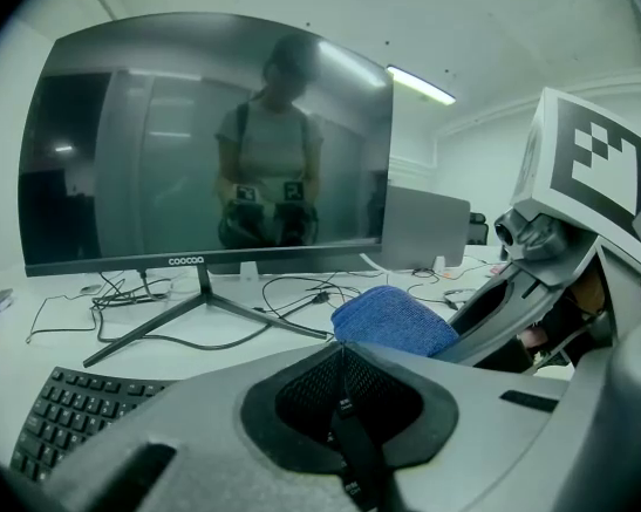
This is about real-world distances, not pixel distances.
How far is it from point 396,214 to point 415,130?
3616 mm

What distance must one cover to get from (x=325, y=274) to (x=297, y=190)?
0.273 meters

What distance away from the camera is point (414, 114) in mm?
2573

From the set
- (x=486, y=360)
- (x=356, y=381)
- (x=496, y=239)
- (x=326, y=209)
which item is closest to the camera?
(x=486, y=360)

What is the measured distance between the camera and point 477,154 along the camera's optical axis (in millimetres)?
2089

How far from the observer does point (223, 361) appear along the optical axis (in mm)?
178

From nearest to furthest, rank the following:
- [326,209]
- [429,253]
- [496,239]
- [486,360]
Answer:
1. [486,360]
2. [326,209]
3. [429,253]
4. [496,239]

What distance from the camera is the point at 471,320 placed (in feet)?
0.358

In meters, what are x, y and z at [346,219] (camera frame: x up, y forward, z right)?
(0.058, 0.277, 0.041)

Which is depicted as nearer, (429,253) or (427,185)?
(429,253)

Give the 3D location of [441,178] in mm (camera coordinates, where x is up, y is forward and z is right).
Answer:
(1556, 2888, 2378)

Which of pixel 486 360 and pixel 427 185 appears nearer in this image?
pixel 486 360

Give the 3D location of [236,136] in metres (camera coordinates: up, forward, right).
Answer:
(0.143, 0.181, -0.104)

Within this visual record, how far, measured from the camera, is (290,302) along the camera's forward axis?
0.319 meters

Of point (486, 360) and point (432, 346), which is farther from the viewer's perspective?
point (432, 346)

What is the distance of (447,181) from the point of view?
276.1 centimetres

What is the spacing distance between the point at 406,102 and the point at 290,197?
3869 mm

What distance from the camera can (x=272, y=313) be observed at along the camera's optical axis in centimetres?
28.2

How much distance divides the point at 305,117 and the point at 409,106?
384.3 centimetres

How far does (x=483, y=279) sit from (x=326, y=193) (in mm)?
571

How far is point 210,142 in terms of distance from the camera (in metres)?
0.171

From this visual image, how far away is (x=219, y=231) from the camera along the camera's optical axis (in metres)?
0.205

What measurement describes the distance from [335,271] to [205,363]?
1.179 ft
